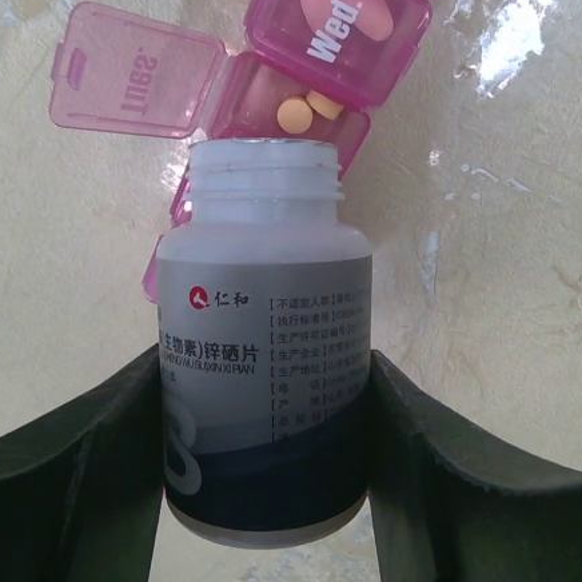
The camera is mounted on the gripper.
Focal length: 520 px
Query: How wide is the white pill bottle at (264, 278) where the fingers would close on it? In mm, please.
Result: 46 mm
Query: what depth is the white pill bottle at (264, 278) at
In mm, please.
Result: 101 mm
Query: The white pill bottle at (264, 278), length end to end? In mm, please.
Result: 85 mm
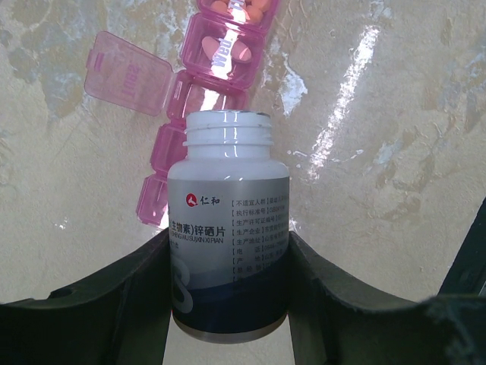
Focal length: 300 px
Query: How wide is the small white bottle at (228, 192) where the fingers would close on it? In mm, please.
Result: 47 mm
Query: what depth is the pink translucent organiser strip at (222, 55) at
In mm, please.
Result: 150 mm
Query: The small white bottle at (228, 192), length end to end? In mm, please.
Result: 86 mm
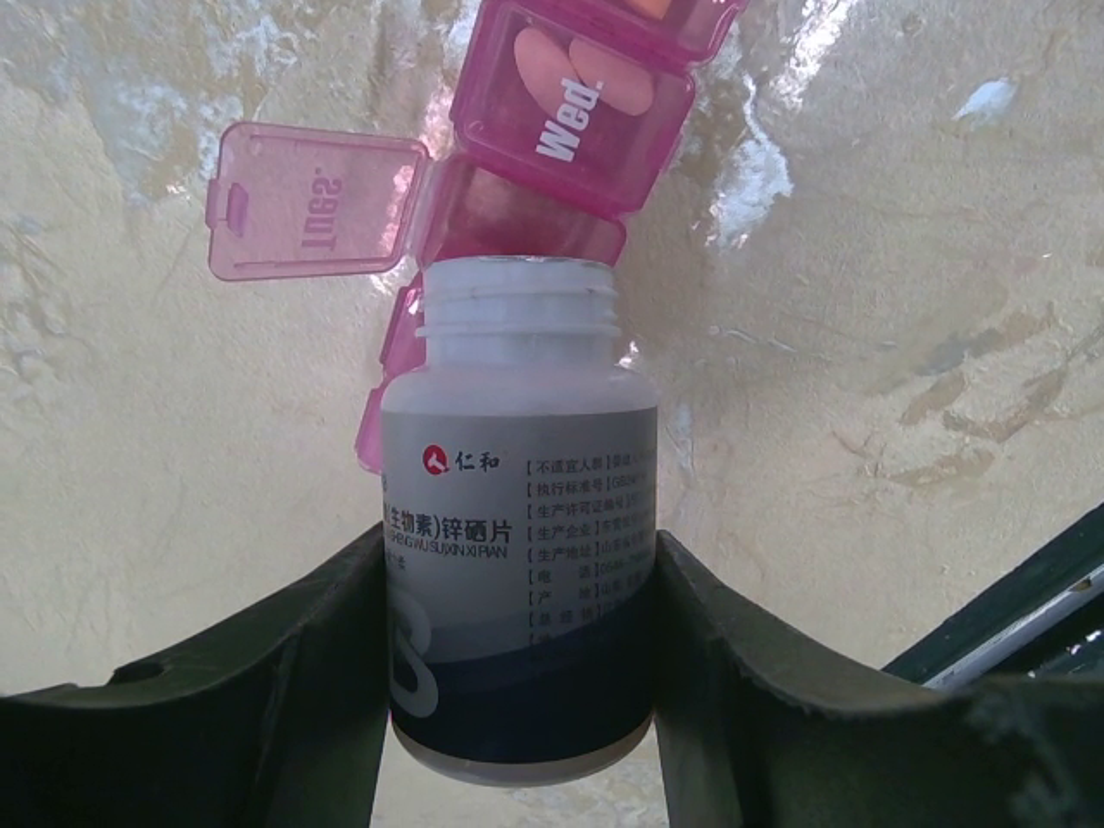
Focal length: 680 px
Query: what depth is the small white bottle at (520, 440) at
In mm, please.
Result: 103 mm
